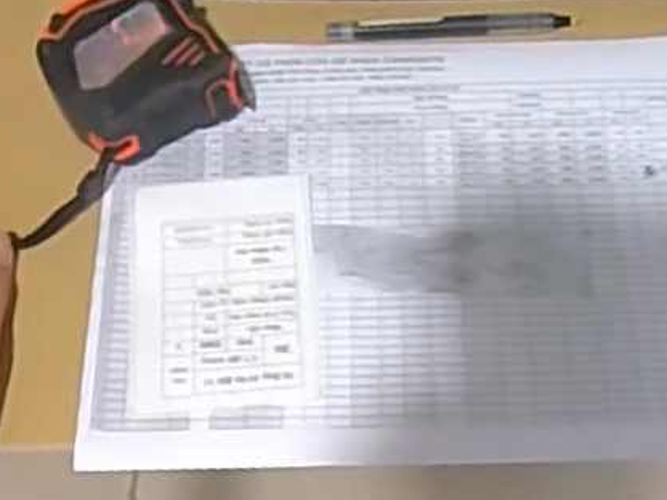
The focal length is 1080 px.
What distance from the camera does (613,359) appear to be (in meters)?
0.45

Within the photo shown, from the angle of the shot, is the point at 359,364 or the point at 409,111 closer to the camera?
the point at 359,364

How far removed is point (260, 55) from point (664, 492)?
1.13 m

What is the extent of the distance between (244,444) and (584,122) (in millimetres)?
214

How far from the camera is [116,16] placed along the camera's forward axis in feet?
1.60

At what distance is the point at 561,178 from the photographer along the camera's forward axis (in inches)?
19.22

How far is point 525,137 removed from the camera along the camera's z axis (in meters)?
0.50

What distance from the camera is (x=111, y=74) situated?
474 millimetres

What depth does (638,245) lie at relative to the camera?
47.0cm

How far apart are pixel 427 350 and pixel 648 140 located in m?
0.14

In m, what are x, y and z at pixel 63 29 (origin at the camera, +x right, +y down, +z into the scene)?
(-0.119, -0.097, 0.485)

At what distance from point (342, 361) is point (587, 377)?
0.338ft

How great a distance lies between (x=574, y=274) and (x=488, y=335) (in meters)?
0.05

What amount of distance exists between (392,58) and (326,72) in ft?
0.10

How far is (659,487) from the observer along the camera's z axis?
1452mm

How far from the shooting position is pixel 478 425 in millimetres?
436

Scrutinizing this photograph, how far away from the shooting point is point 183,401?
44.9cm

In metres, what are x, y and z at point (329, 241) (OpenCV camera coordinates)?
(-0.002, -0.004, 0.477)

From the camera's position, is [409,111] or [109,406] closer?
[109,406]

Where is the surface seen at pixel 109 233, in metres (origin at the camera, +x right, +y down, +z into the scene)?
(-0.099, -0.007, 0.486)
